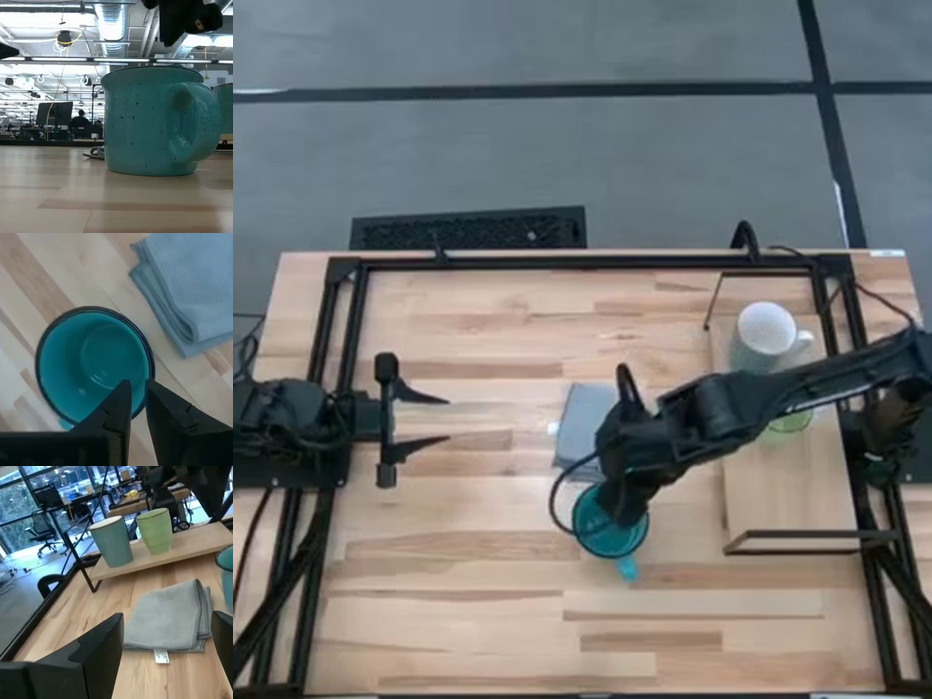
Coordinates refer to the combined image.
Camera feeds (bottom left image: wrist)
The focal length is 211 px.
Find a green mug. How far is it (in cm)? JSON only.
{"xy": [156, 530], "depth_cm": 53.7}
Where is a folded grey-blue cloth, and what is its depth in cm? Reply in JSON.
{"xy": [174, 618], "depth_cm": 37.4}
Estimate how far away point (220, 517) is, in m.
0.678
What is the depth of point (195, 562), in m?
0.574
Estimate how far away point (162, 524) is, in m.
0.533
